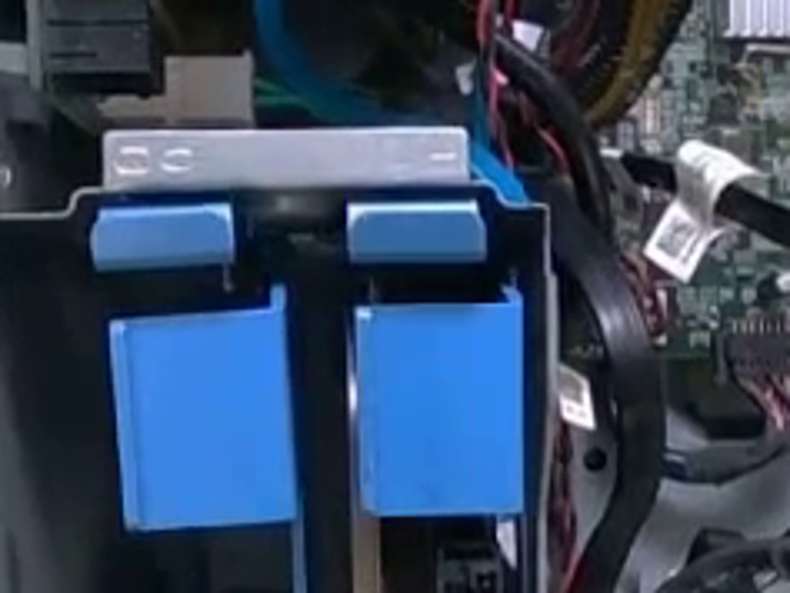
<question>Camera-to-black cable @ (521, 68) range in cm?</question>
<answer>21.4cm</answer>
